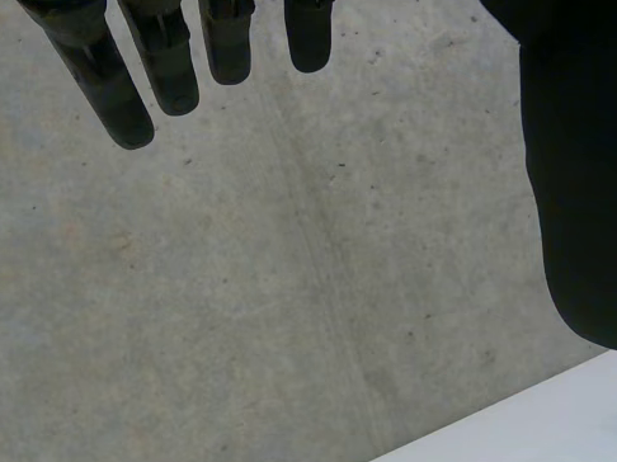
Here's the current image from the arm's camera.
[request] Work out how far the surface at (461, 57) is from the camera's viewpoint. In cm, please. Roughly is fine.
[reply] Estimated at 80 centimeters.
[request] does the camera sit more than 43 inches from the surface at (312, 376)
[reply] no
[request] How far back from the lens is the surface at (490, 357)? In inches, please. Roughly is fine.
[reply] Its depth is about 30 inches.
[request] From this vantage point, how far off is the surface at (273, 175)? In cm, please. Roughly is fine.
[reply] About 72 centimeters from the camera.
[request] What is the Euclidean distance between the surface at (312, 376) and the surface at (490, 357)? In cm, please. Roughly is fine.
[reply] Roughly 29 centimeters in a straight line.
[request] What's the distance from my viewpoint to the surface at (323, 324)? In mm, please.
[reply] Estimated at 716 millimeters.
